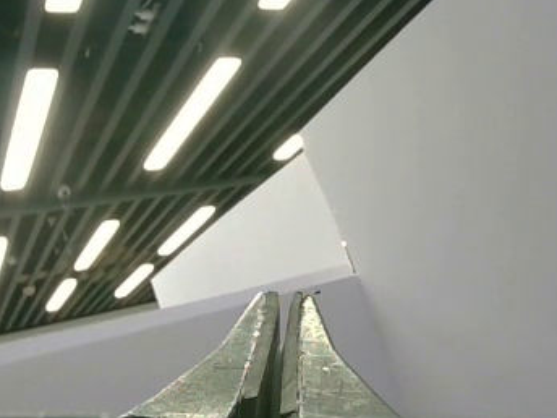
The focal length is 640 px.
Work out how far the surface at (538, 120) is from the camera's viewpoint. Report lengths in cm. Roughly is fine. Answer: 88 cm or so.
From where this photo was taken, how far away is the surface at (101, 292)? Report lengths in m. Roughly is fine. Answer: Its depth is about 5.34 m.
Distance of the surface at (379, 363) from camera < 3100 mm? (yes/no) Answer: Yes.
